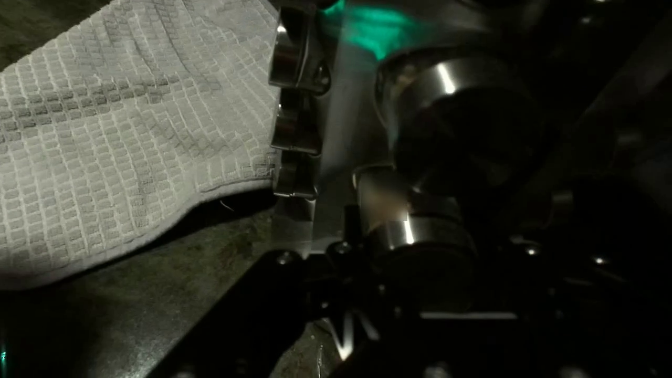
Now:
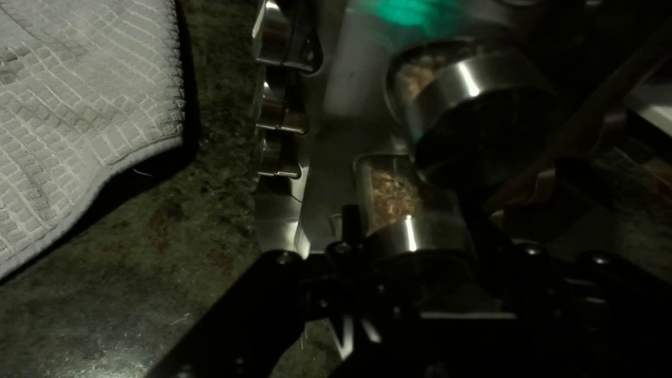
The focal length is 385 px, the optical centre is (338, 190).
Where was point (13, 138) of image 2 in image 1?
[141, 149]
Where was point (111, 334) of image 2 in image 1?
[151, 351]
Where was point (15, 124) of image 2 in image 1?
[146, 138]
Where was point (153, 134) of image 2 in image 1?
[246, 173]
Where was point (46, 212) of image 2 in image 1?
[142, 219]
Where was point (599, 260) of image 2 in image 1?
on the gripper
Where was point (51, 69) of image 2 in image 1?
[189, 97]
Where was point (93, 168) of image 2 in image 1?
[189, 191]
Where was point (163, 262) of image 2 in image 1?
[218, 295]
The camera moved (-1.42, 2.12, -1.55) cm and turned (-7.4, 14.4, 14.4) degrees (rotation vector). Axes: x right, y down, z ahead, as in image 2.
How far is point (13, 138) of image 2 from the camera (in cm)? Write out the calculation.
Match in image 1: (141, 149)
Lens distortion: small
Corrected for the turn = (141, 149) rotated by (7.4, -14.4, -14.4) degrees = (-19, 160)
Parallax in x = -19 - 13 = -32 px
Pixels from centre = -19 - 338 = -357 px
Depth = (focal length · move right - pixels from centre · move ahead) / parallax = (385 · (-1.42) - (-357) · (-1.55)) / (-32) = (-546.7 - 553.35) / (-32) = -1100.05 / (-32) = 34.4 cm
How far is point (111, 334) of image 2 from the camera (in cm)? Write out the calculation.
Match in image 1: (151, 351)
Lens distortion: small
Corrected for the turn = (151, 351) rotated by (7.4, -14.4, -14.4) degrees = (77, 373)
Parallax in y = 373 - 334 = 39 px
Pixels from centre = 373 - 190 = 183 px
Depth = (focal length · move down - pixels from centre · move ahead) / parallax = (385 · 2.12 - 183 · (-1.55)) / 39 = (816.2 - (-283.65)) / 39 = 1099.85 / 39 = 28.2 cm
